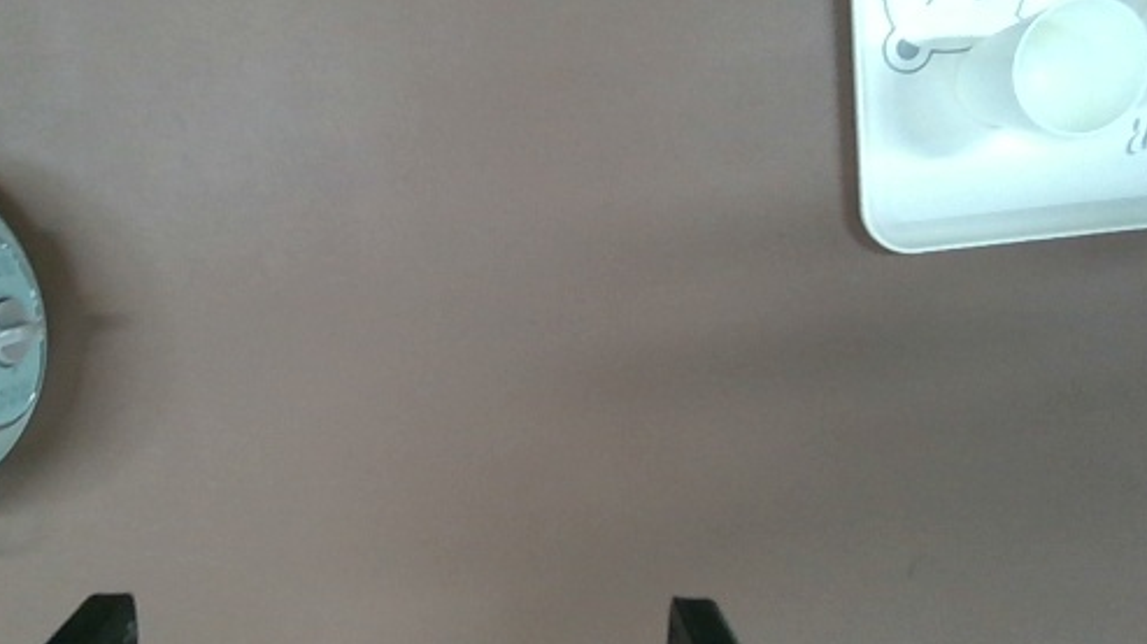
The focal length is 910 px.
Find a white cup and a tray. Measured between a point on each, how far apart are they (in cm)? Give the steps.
White cup: at (1064, 73), depth ≈ 50.1 cm
Tray: at (950, 180), depth ≈ 59.2 cm
Offset in the image plane ≈ 5.0 cm
Depth offset = 59.2 − 50.1 = 9.1 cm
Straight-line distance = √(offset in the image plane² + depth offset²) = √(5.0² + 9.1²) = 10.4 cm
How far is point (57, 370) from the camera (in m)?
0.63
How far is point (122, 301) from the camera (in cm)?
61.9
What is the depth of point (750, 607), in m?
0.64
